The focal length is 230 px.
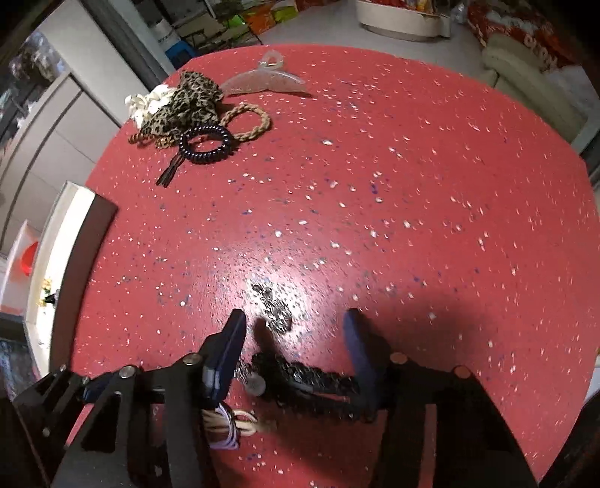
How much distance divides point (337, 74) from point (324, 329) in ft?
0.857

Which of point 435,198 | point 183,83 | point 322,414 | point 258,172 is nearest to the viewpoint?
point 322,414

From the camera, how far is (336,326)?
0.417 ft

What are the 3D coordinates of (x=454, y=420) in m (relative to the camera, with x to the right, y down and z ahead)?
(0.052, 0.053, 0.047)

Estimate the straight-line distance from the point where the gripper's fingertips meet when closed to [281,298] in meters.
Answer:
0.017

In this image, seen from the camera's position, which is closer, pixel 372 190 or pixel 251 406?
pixel 251 406

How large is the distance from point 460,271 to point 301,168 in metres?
0.133

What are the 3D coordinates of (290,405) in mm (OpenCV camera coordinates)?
(-2, 89, 117)

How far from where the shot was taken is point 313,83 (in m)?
0.199

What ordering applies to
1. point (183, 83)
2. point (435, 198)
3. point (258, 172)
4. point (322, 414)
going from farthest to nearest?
point (183, 83), point (258, 172), point (435, 198), point (322, 414)

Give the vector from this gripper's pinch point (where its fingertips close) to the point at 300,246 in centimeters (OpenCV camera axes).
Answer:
(0.3, -4.3, 1.7)

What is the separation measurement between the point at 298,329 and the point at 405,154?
0.487 ft

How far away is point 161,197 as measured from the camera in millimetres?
190

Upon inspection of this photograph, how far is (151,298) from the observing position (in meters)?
0.159

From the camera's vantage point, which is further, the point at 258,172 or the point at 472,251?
the point at 258,172

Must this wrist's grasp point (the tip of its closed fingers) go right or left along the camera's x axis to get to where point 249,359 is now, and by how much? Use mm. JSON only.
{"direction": "left", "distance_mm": 28}

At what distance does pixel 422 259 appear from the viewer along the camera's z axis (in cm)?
12.7

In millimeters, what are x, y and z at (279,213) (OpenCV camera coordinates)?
(-10, -29, 156)

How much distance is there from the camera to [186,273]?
158 millimetres

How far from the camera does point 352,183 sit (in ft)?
0.499

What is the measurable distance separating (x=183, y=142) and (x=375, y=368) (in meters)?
0.234

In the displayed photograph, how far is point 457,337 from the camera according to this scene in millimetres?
108

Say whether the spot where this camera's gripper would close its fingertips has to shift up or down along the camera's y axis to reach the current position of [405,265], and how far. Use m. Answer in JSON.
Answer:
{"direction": "up", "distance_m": 0.031}

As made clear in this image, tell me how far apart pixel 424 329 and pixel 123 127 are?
509mm

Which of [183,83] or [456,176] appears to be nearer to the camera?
[456,176]

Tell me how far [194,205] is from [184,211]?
0.42 inches

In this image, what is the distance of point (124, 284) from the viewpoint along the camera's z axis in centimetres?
17.0
